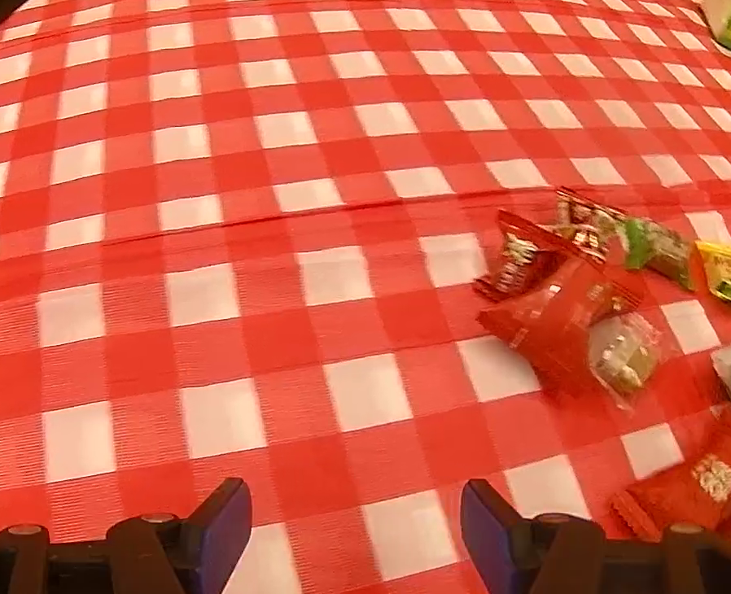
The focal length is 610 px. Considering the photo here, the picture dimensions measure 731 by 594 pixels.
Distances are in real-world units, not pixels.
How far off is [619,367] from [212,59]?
28.8 cm

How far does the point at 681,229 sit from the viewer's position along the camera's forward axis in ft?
1.009

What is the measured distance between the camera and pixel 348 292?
0.254 meters

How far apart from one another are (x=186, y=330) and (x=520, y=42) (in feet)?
1.049

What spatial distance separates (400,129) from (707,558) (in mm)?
281

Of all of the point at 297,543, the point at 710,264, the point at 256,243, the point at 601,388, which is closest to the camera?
the point at 297,543

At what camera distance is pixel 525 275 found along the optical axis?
25.1 cm

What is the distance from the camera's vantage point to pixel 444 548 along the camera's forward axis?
0.650 ft

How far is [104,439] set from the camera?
0.671ft

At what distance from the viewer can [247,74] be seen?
34.1cm

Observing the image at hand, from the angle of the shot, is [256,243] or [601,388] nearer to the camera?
[601,388]

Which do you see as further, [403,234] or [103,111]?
[103,111]

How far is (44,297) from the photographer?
0.763 ft

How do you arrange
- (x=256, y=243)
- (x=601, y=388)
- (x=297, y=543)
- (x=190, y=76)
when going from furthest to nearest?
(x=190, y=76) → (x=256, y=243) → (x=601, y=388) → (x=297, y=543)

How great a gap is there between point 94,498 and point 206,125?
7.96 inches

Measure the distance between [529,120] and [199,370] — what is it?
24.4 centimetres

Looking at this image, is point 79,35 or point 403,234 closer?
point 403,234

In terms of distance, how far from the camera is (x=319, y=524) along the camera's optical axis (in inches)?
7.79

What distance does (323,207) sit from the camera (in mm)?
279

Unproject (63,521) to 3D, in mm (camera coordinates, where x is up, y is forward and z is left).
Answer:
(-78, 185, 107)

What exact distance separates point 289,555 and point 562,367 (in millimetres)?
124

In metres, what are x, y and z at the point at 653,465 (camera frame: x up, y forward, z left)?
(-0.068, 0.225, -0.120)

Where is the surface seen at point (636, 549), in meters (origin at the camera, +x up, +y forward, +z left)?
(-0.040, 0.085, -0.044)
